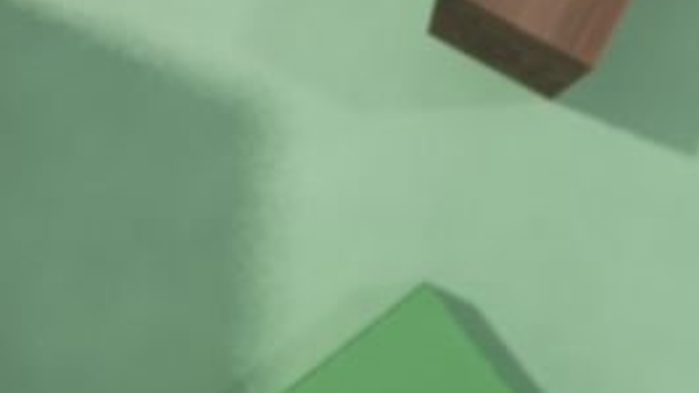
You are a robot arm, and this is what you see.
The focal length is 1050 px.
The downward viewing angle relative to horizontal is 88°.
